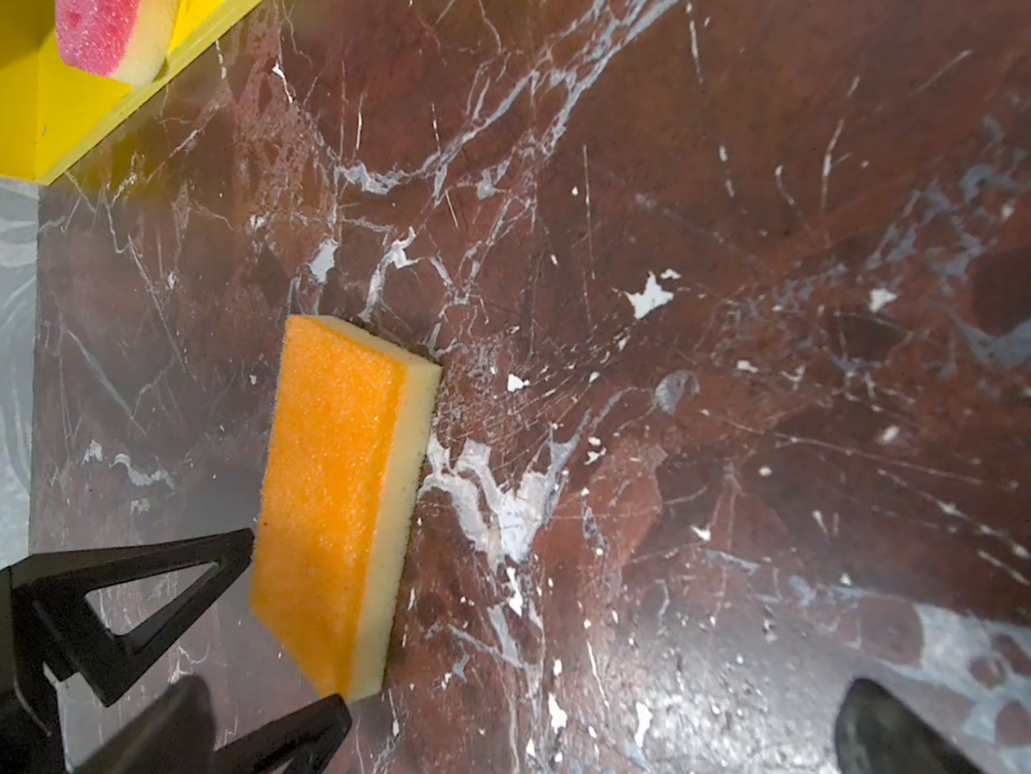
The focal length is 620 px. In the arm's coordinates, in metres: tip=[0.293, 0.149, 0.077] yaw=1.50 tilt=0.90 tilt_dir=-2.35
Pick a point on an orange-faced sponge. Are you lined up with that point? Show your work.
Orange-faced sponge: pixel (352, 389)
Spot straight below the gripper: (713, 598)
Gap right in the picture: about -0.119 m
Gap up in the picture: about 0.047 m
Picture right, in the arm's axes = (cos(yaw), sin(yaw)) = (cos(1.50), sin(1.50)) = (0.071, 0.997)
Picture up, in the arm's axes = (-sin(yaw), cos(yaw)) = (-0.997, 0.071)
Move = gap right * picture right + gap up * picture up = -0.119 * (0.071, 0.997) + 0.047 * (-0.997, 0.071) = (-0.055, -0.115) m
Goal = tip + move = (0.293, 0.149) + (-0.055, -0.115) = (0.238, 0.034) m
Distance to move = sqrt((-0.055)^2 + (-0.115)^2) = 0.127 m
Lined up (within 0.02 m)? 0.127 >= 0.02, so no
